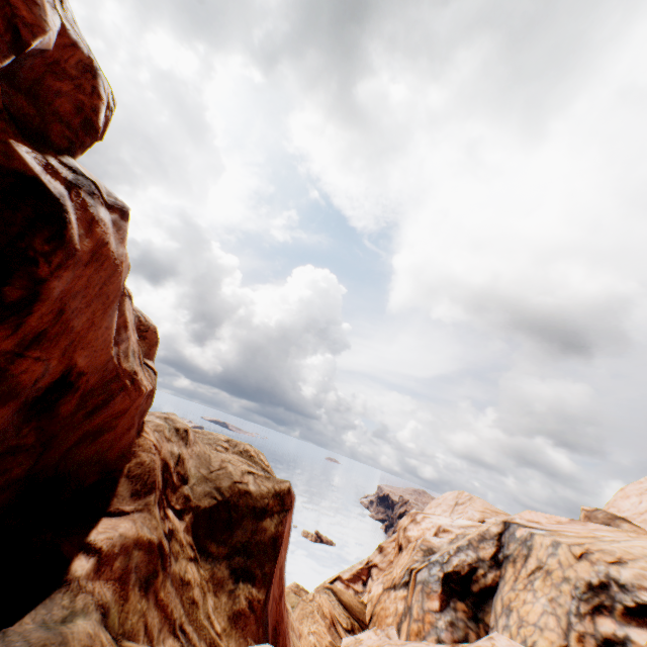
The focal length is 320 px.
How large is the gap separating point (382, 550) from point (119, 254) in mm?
82741

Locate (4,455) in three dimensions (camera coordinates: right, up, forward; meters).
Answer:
(-5.38, -2.23, 5.46)

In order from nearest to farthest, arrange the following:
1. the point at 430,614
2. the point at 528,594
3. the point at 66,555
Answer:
the point at 66,555 → the point at 528,594 → the point at 430,614

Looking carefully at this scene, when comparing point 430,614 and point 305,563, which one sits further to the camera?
point 305,563

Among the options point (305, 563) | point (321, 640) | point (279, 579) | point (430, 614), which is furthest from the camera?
point (305, 563)

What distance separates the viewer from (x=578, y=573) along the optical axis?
641 inches

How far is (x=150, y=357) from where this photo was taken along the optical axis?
12.2m

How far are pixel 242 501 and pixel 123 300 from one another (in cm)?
797

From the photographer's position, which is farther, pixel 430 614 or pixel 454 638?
pixel 430 614

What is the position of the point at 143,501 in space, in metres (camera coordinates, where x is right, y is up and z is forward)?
(-4.26, -4.21, 7.64)

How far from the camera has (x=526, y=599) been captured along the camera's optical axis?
17516mm

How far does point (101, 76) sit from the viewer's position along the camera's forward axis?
6.05m

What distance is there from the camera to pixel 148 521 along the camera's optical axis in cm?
719

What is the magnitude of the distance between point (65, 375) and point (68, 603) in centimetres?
344

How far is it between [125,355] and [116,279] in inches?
112

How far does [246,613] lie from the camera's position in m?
8.86

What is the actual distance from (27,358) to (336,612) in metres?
32.5

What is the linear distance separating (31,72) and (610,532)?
1256 inches

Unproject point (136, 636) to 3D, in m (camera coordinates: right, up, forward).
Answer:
(-3.32, -5.57, 5.76)

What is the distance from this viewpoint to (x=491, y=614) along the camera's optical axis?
19562mm

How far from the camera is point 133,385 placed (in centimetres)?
807

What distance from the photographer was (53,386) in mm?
5625

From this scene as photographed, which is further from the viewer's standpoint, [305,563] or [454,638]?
[305,563]
